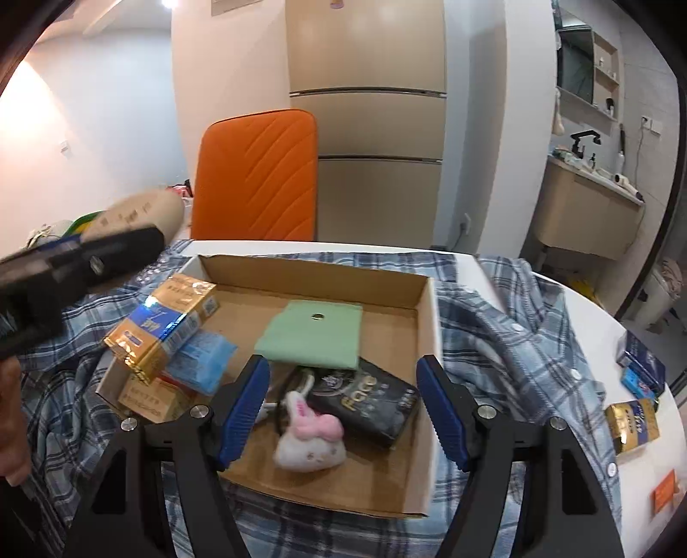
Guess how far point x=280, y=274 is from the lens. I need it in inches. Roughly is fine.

Approx. 10 inches.

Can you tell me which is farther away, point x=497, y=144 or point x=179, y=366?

Point x=497, y=144.

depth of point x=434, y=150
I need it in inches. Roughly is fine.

Approx. 30 inches.

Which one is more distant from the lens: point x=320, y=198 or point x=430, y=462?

Point x=320, y=198.

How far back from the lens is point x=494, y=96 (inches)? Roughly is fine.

Approx. 28 inches.

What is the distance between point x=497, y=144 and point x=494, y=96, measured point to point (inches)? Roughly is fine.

Approx. 9 inches.

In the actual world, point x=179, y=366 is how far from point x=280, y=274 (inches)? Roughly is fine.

Approx. 5 inches.

